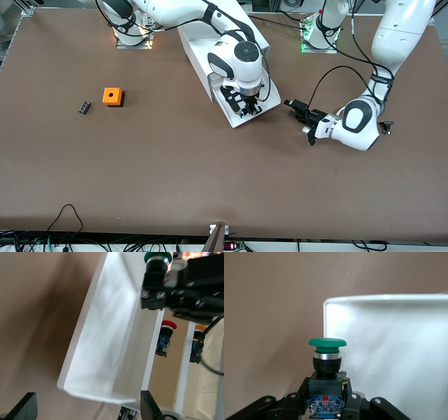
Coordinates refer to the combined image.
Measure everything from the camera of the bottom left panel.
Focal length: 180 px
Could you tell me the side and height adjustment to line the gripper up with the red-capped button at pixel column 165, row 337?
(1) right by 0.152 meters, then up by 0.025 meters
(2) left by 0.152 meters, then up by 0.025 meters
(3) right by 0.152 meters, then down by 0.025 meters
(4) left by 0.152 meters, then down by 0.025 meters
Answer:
(1)
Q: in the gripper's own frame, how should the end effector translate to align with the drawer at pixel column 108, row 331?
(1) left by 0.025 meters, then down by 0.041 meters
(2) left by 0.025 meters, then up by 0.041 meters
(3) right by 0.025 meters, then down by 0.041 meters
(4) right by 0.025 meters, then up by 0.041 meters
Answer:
(4)
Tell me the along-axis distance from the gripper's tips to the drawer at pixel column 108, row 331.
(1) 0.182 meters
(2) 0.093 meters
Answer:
(1)
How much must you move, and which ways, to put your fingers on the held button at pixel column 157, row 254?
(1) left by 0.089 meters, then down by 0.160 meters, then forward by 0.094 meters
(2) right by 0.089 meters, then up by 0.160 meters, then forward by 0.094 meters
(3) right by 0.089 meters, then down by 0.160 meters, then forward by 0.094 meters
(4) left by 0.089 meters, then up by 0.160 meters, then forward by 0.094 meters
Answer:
(2)
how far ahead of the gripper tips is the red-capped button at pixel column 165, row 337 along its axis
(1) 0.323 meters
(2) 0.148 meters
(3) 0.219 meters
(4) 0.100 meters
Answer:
(3)
